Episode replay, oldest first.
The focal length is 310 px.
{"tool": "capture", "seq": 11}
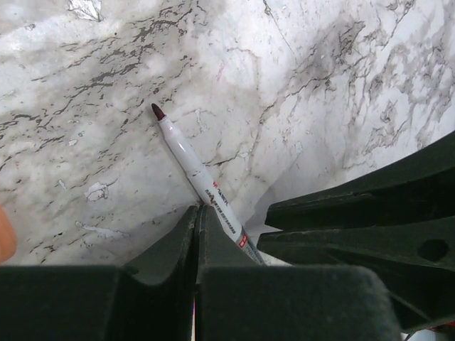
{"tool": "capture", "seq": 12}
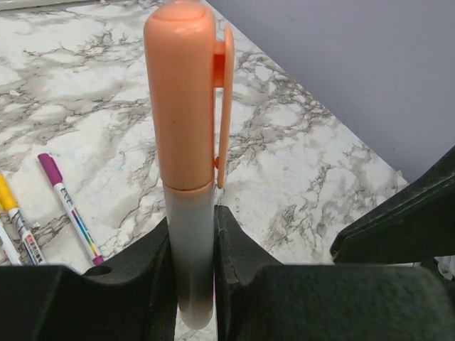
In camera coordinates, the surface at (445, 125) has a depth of 607 millimetres.
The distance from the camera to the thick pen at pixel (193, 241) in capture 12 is 91 millimetres.
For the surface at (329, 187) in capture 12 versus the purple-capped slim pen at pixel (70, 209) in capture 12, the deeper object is the surface at (329, 187) in capture 12.
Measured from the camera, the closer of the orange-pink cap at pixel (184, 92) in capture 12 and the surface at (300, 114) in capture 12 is the orange-pink cap at pixel (184, 92) in capture 12.
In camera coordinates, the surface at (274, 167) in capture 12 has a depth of 502 millimetres.
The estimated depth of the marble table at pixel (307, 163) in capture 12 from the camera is 546 millimetres.
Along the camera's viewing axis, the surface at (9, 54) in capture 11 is 96 millimetres out.
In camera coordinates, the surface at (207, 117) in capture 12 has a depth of 69 millimetres.
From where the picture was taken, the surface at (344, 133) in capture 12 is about 657 millimetres away.
